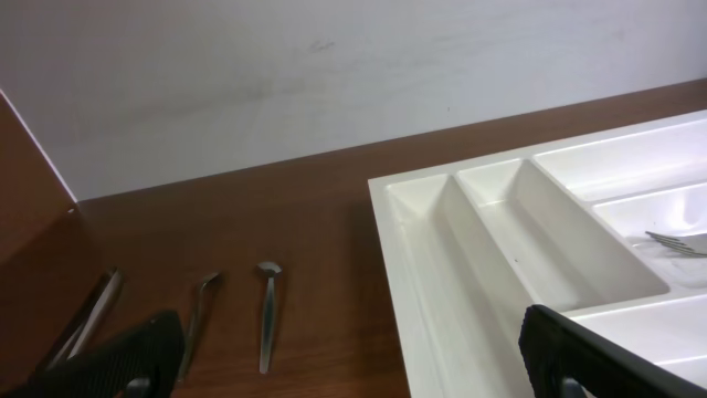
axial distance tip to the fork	18.8 cm
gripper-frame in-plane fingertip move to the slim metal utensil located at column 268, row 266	left: 9.4 cm, down: 16.6 cm
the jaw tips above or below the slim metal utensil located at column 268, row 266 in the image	below
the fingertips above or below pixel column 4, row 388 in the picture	above
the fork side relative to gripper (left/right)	right
